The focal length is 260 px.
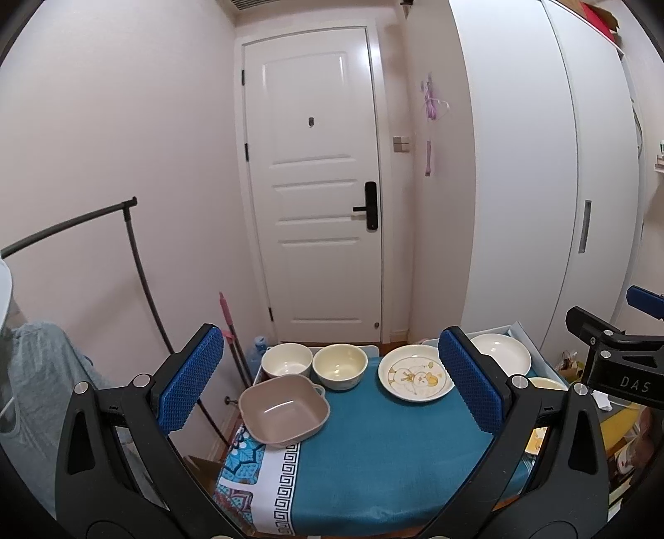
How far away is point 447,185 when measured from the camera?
2.604ft

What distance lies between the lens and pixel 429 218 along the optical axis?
1.060m

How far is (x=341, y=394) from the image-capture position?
0.463 metres

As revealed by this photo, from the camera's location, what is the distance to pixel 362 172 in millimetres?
1322

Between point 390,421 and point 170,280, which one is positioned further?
point 170,280

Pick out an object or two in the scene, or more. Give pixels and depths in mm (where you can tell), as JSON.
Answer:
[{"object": "white round bowl", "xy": [287, 360], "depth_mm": 525}, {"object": "white wardrobe", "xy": [540, 187], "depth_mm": 542}, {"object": "duck drawing", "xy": [416, 378], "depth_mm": 479}, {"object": "white door", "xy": [316, 187], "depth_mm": 1372}, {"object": "cream round bowl", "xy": [340, 365], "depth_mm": 513}, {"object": "pink mop handle", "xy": [229, 323]}]

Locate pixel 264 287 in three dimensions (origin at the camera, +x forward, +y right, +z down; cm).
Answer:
(158.6, -44.5, 15.9)

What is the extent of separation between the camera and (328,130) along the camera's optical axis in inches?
49.76

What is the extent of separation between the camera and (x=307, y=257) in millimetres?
1499

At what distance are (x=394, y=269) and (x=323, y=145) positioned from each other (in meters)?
0.827

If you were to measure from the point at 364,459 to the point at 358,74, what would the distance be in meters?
1.577

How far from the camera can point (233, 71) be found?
3.744 ft

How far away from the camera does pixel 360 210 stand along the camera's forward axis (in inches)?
54.64

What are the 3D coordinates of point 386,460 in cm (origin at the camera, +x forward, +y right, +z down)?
(30.5, 8.3, 31.1)

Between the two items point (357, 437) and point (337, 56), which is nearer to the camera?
point (357, 437)

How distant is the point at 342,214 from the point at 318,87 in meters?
0.757

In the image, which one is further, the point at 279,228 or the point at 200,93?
the point at 279,228

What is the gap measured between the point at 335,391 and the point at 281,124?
4.434 feet
